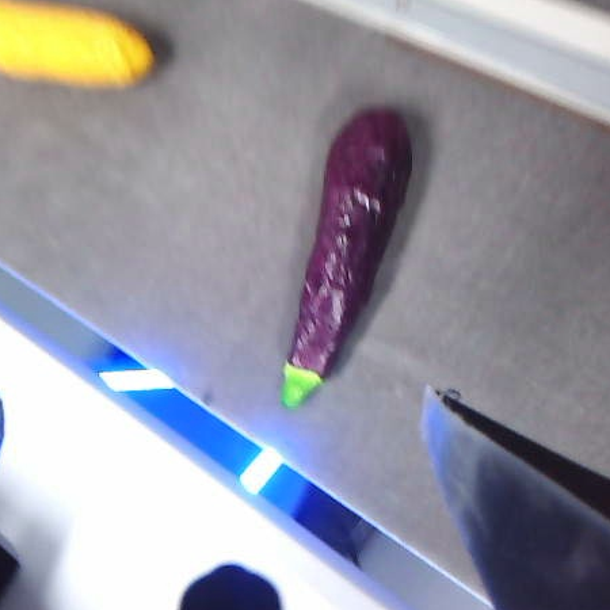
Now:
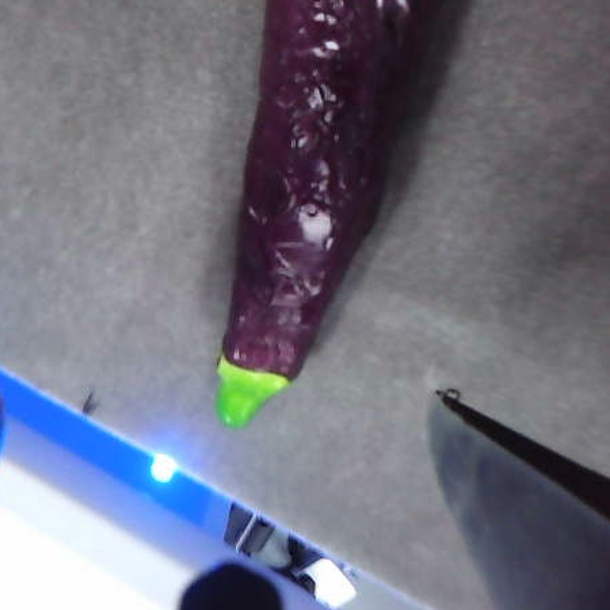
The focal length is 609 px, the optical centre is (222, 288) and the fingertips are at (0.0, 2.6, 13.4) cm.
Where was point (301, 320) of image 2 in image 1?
[329, 344]
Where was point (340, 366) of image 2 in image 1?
[350, 382]
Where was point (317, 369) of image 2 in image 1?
[337, 383]
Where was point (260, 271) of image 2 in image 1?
[310, 316]
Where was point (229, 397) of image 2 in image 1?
[288, 388]
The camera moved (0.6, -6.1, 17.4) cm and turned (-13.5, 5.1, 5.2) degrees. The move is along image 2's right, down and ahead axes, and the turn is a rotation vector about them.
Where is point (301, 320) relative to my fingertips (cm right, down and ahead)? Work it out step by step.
In image 1: (329, 344)
Lens distortion: small
Without the rotation = (329, 344) rotated by (13.5, -5.1, -5.2) degrees = (272, 193)
Shift in y = 193 − 320 = -127 px
Pixels from centre = 193 − 288 = -95 px
Depth = (focal length × move down − pixels from centre × move ahead) / shift = (609 × (-6.1) − (-95) × 17.4) / (-127) = (-3714.9 − (-1653)) / (-127) = -2061.9 / (-127) = 16.2 cm
Right of the camera = (x − centre x) × depth / focal length = (301 − 222) × 16.2 / 609 = 2.1 cm
Down from the camera = (y − centre y) × depth / focal length = (320 − 288) × 16.2 / 609 = 0.9 cm
From the fingertips = (right, down, depth) − fingertips = (2.1, 0.9, 16.2) − (0.0, 2.6, 13.4) = (2.1, -1.7, 2.8) cm
Between the fingers? no
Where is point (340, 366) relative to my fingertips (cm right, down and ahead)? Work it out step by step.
In image 1: (350, 382)
Lens distortion: small
Without the rotation = (350, 382) rotated by (13.5, -5.1, -5.2) degrees = (295, 228)
Shift in y = 228 − 366 = -138 px
Pixels from centre = 228 − 288 = -60 px
Depth = (focal length × move down − pixels from centre × move ahead) / shift = (609 × (-6.1) − (-60) × 17.4) / (-138) = (-3714.9 − (-1044)) / (-138) = -2670.9 / (-138) = 19.4 cm
Right of the camera = (x − centre x) × depth / focal length = (340 − 222) × 19.4 / 609 = 3.8 cm
Down from the camera = (y − centre y) × depth / focal length = (366 − 288) × 19.4 / 609 = 2.5 cm
From the fingertips = (right, down, depth) − fingertips = (3.8, 2.5, 19.4) − (0.0, 2.6, 13.4) = (3.8, -0.1, 6.0) cm
Between the fingers? no
